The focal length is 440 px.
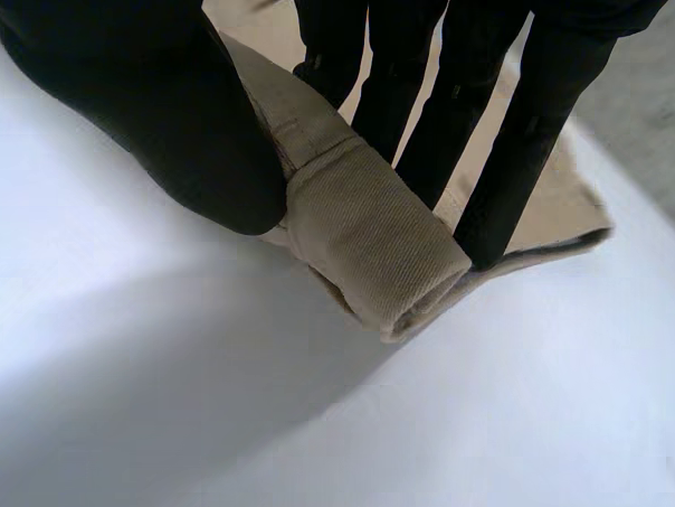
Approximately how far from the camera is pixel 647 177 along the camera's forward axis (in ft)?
1.859

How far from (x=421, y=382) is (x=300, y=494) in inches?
3.15

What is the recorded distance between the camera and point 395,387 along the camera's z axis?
0.202 meters

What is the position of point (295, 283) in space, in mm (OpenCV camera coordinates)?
(-19, 14, 200)

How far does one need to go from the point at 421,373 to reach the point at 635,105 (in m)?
0.538

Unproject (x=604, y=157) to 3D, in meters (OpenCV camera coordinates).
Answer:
(0.354, -0.128, 0.578)

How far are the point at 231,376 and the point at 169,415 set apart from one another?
0.085 ft

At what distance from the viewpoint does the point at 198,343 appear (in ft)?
0.555

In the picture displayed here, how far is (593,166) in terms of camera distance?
54.0 cm

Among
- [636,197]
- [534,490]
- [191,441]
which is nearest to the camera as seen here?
[191,441]

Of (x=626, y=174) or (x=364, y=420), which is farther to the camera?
(x=626, y=174)

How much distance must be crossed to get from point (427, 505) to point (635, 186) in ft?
1.832

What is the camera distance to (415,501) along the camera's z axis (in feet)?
0.583

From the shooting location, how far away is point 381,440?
18.5cm

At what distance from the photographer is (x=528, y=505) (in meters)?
0.207

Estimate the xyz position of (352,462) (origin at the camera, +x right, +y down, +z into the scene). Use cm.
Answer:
(0.6, 8.3, 17.4)

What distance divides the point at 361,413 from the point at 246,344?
0.057m

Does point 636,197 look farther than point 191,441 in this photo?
Yes

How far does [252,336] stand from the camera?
18.0 cm

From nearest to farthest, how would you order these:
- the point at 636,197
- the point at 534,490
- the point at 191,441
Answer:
the point at 191,441 → the point at 534,490 → the point at 636,197

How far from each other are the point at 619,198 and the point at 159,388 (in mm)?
542

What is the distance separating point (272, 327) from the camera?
18.6 cm
